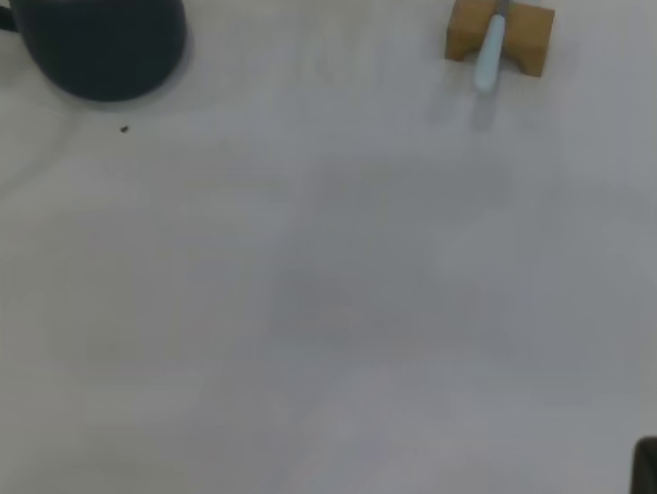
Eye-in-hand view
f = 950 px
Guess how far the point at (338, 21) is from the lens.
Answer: about 60.2 centimetres
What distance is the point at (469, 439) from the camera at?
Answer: about 47.1 centimetres
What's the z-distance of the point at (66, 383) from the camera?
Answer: about 49.1 centimetres
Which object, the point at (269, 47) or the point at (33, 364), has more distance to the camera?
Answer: the point at (269, 47)
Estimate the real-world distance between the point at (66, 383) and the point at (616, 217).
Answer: about 30.7 centimetres
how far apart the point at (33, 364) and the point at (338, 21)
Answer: about 27.5 centimetres
